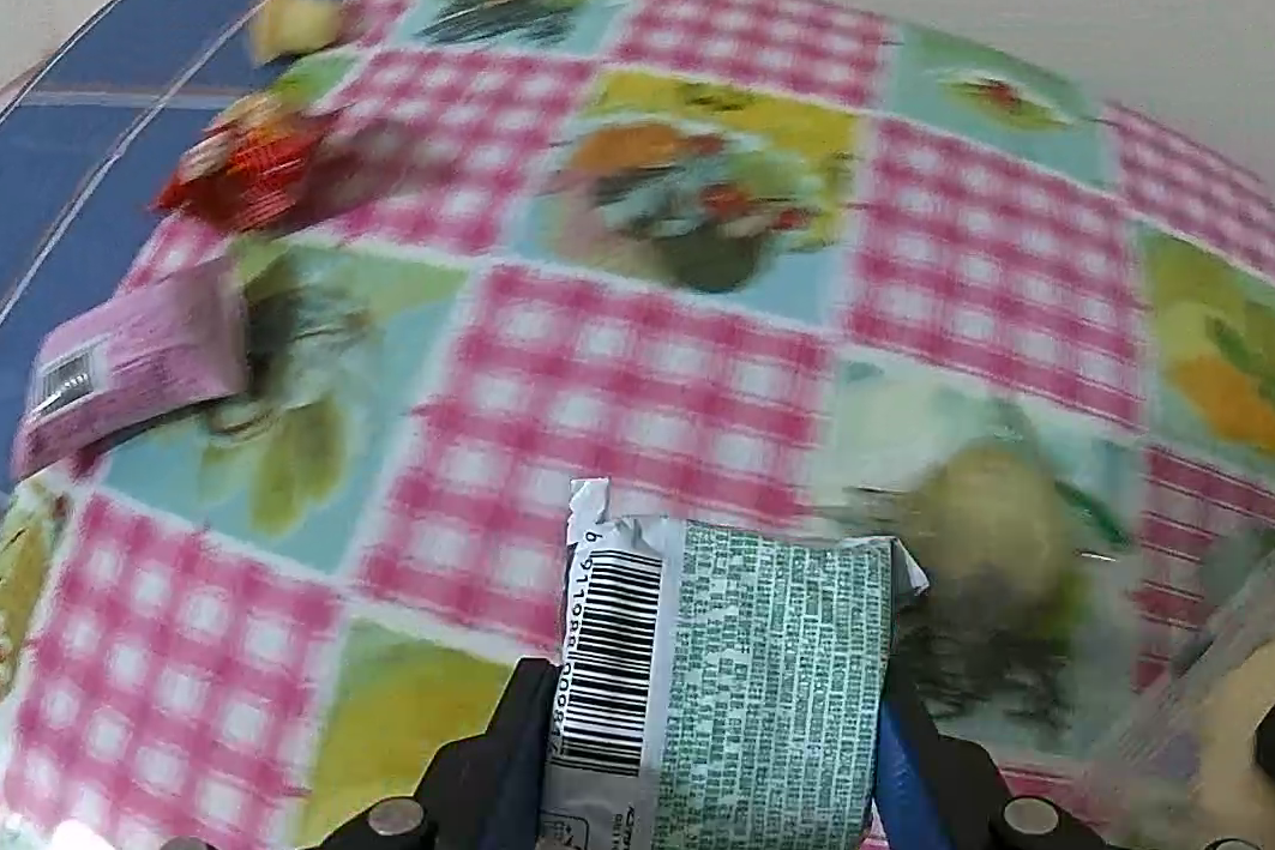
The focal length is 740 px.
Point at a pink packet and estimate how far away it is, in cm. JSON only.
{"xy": [157, 350], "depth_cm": 19.0}
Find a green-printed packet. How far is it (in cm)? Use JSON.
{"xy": [717, 701], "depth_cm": 10.5}
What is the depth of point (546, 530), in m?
0.213
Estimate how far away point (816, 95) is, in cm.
28.9
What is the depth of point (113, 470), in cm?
20.5
